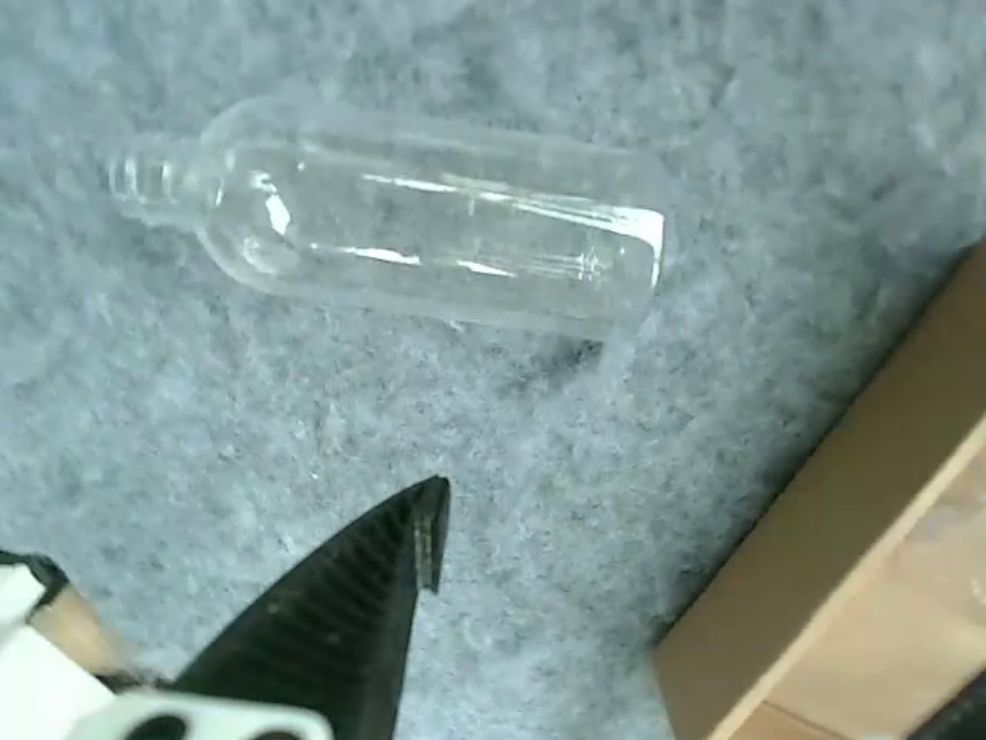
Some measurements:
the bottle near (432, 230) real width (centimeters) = 4.6
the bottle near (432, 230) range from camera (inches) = 6.9
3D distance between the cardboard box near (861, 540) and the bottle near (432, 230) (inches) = 5.1
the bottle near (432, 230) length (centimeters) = 13.7
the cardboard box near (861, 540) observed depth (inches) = 6.6
